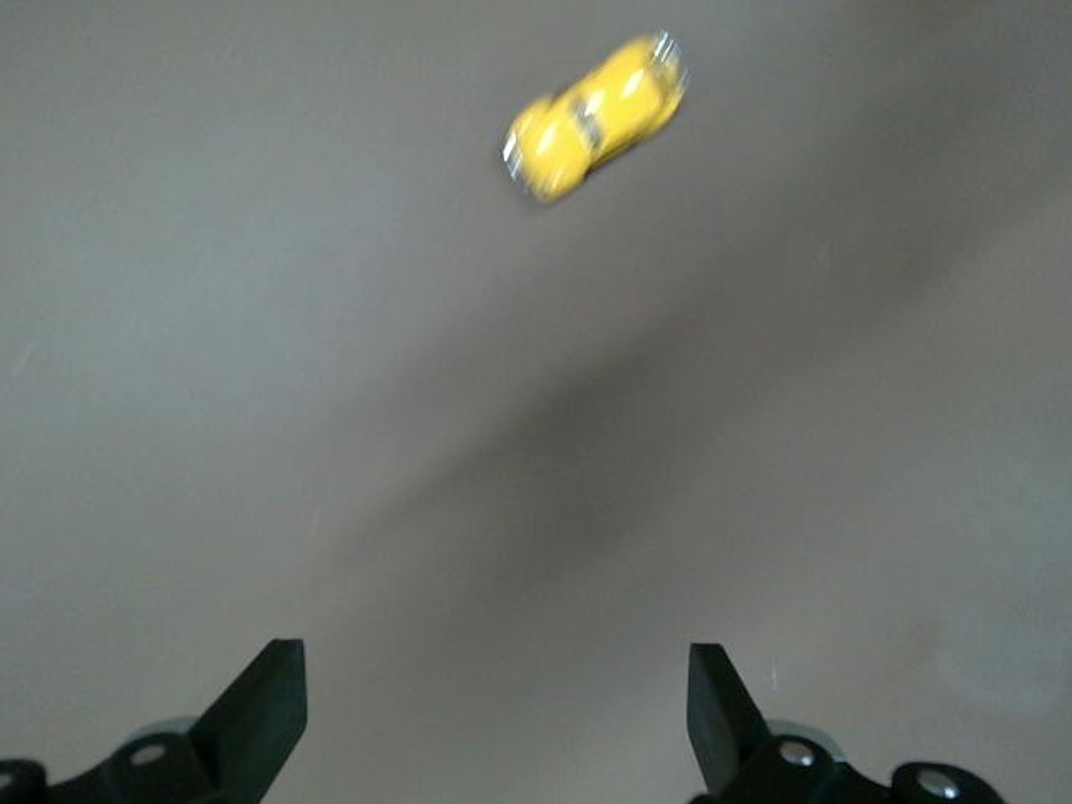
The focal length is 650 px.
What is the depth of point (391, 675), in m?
0.42
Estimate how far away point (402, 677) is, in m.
0.42
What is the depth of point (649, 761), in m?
0.48
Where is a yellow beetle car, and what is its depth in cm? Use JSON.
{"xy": [578, 126], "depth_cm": 35.8}
